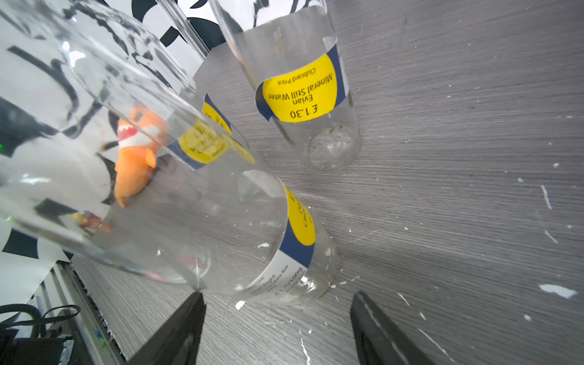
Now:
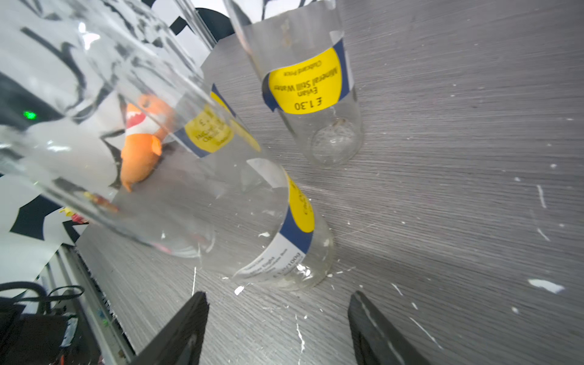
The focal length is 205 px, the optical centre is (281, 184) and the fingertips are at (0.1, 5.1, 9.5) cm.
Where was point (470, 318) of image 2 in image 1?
[481, 328]
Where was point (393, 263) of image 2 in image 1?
[398, 272]
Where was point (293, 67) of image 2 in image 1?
[288, 76]
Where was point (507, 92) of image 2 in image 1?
[504, 91]
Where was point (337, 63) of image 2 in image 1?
[332, 70]
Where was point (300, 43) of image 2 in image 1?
[293, 50]
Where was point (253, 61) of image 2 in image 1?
[246, 70]
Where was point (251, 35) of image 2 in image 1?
[242, 44]
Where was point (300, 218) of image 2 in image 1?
[301, 231]
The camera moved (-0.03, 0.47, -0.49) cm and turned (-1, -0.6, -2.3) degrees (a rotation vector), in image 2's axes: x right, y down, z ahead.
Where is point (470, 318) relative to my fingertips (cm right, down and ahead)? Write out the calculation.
In image 1: (481, 328)
Lens distortion: small
Corrected for the turn = (481, 328) rotated by (1, 0.6, 2.3) degrees = (477, 332)
Parallax in y = 332 - 318 = 14 px
Pixels from centre = 332 - 184 = 148 px
Depth = (focal length · move down - pixels from centre · move ahead) / parallax = (205 · 0.47 - 148 · (-0.49)) / 14 = (96.35 - (-72.52)) / 14 = 168.87 / 14 = 12.1 cm
Right of the camera ≈ 11.2 cm
Down from the camera ≈ 7.5 cm
Offset = (right, down, depth) - fingertips = (11.2, 7.5, 12.1) - (0.1, 5.1, 9.5) = (11.1, 2.4, 2.6) cm
Would closing now pinch that exact spot? no
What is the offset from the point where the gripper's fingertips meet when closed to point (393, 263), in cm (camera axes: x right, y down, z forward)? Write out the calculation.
In image 1: (398, 272)
Lens distortion: small, but non-square pixels can throw off triangulation
Estimated depth ≈ 15.9 cm
Right of the camera ≈ 8.8 cm
Down from the camera ≈ 5.8 cm
Offset = (right, down, depth) - fingertips = (8.8, 5.8, 15.9) - (0.1, 5.1, 9.5) = (8.7, 0.7, 6.4) cm
Would closing now pinch that exact spot? no
